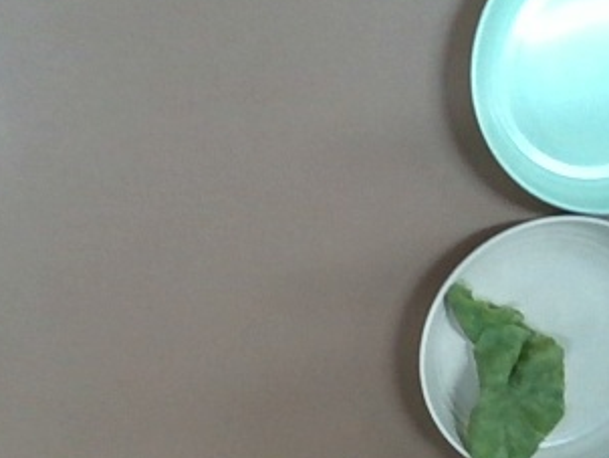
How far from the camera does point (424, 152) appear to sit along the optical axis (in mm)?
556

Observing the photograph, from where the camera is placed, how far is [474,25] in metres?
0.55

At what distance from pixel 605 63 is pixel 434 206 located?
14.9 centimetres

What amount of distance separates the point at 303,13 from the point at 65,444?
1.148 feet

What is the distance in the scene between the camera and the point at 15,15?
50.0cm

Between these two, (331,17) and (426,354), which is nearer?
(331,17)

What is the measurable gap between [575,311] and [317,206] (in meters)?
0.21

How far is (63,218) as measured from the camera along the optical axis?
0.53 metres

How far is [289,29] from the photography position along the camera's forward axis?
20.78 inches

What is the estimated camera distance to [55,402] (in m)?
0.55

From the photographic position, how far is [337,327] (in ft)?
1.87

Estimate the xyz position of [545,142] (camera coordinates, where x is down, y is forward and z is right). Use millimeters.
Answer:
(-59, 557, 165)

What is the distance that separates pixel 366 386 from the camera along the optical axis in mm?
581

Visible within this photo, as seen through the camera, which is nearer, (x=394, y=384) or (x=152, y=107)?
(x=152, y=107)

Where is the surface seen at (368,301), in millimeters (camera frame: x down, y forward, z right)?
(53, 570, 45)

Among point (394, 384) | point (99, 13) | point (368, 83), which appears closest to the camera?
point (99, 13)

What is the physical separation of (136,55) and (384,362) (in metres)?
0.28

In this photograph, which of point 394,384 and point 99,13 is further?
point 394,384

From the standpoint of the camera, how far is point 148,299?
54.6 centimetres

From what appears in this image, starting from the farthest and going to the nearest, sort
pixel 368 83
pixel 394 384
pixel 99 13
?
pixel 394 384 > pixel 368 83 > pixel 99 13

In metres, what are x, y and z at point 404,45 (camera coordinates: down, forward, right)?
(-0.123, 0.541, 0.066)

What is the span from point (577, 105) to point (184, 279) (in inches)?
11.67
